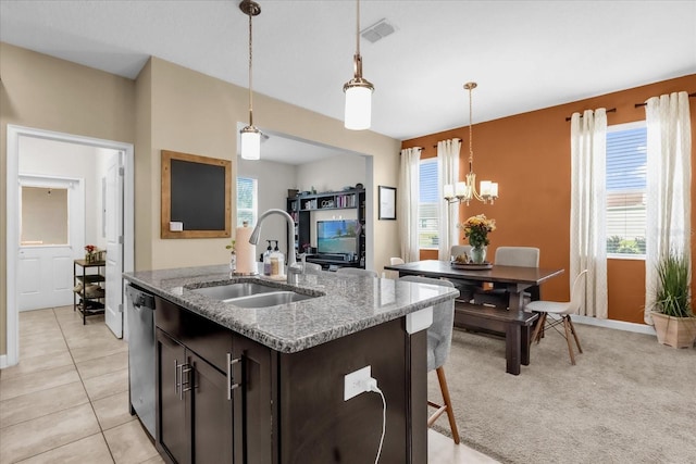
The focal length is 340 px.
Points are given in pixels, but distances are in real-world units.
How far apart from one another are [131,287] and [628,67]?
487cm

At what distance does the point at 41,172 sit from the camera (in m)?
5.11

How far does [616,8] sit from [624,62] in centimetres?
112

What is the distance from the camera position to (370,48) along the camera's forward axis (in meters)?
3.08

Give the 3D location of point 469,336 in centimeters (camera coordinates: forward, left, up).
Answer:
(376, -133, -115)

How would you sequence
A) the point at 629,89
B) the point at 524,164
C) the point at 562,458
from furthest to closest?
the point at 524,164
the point at 629,89
the point at 562,458

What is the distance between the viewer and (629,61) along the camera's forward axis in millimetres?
3379

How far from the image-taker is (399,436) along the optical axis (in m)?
1.31

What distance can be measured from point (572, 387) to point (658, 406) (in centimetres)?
47

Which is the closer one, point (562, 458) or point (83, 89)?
point (562, 458)

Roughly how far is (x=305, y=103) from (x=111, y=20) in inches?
84.9

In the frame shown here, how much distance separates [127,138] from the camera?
3574 mm

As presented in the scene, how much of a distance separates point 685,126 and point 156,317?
16.7 ft

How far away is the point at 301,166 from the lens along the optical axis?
8.10m

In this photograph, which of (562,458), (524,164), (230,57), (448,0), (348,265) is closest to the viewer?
(562,458)

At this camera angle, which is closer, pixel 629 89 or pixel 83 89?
pixel 83 89

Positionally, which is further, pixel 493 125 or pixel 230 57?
pixel 493 125

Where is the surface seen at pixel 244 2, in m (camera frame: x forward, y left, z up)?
(2.45, 0.74, 1.64)

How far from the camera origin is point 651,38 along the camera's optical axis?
9.77 ft

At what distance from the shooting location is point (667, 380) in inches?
104

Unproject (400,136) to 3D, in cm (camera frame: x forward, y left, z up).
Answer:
(599, -92, 167)

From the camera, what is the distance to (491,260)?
203 inches

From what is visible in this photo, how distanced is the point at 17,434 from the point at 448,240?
198 inches
